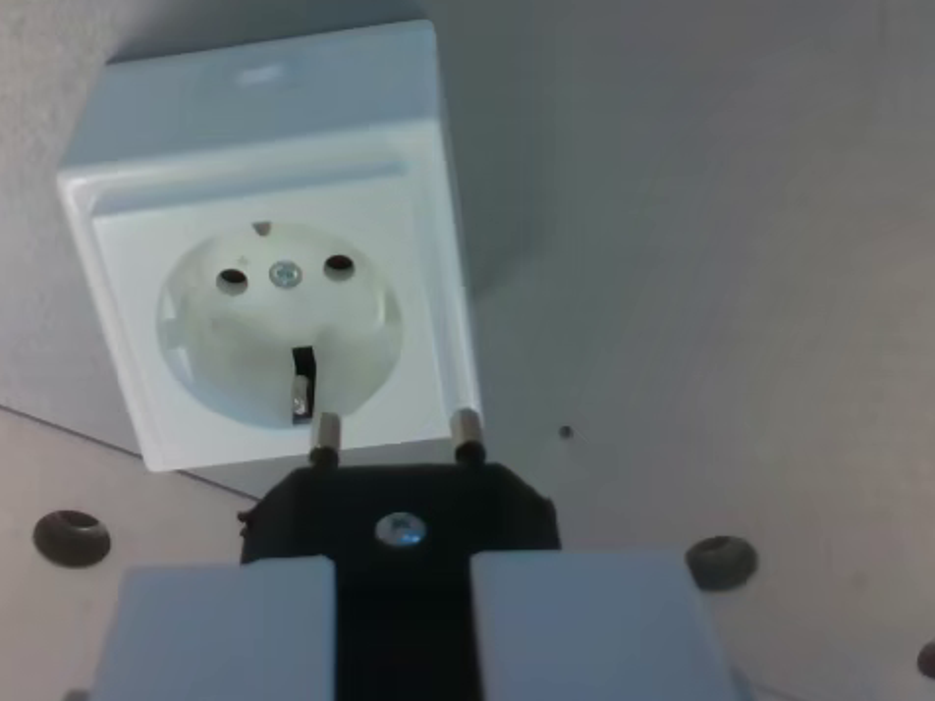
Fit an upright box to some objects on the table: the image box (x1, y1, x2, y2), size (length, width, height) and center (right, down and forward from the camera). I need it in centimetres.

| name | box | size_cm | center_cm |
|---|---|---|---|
| white power socket | [59, 22, 479, 471] | [5.9, 5.8, 4.8] | [-3.1, -2.0, 21.0] |

